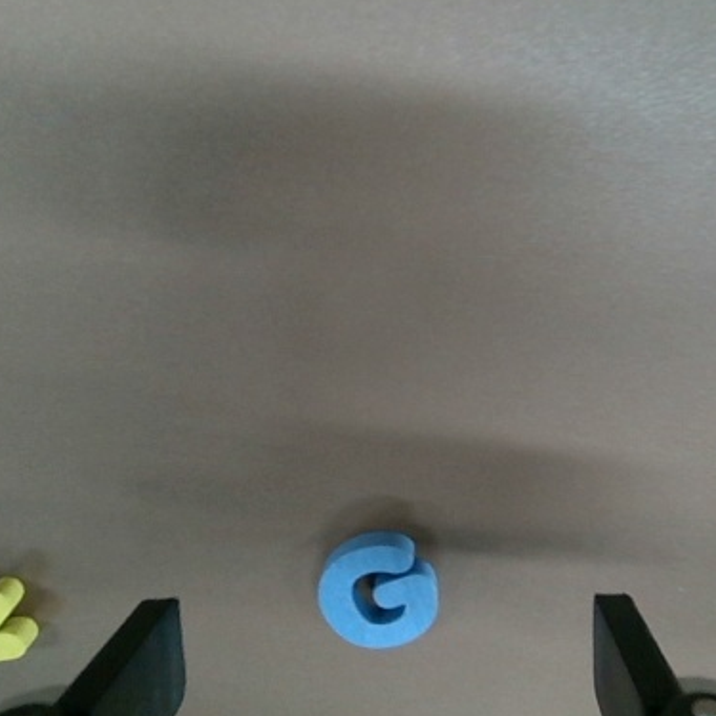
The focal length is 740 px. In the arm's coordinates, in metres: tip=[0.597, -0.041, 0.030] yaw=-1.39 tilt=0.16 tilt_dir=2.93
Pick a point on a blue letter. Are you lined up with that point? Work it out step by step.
Blue letter: pixel (377, 590)
Going straight down, the gripper lands at: (400, 542)
Offset right in the picture ≈ -0.006 m
Offset up in the picture ≈ -0.013 m
Picture right, in the arm's axes = (cos(yaw), sin(yaw)) = (cos(-1.39), sin(-1.39)) = (0.180, -0.984)
Picture up, in the arm's axes = (-sin(yaw), cos(yaw)) = (0.984, 0.180)
Move = offset right * picture right + offset up * picture up = -0.006 * (0.180, -0.984) + (-0.013) * (0.984, 0.180) = (-0.014, 0.004) m
New position = tip + move = (0.597, -0.041) + (-0.014, 0.004) = (0.583, -0.037) m
Length of the move = sqrt((-0.014)^2 + 0.004^2) = 0.015 m
Lined up (within 0.02 m)? 0.015 < 0.02, so yes
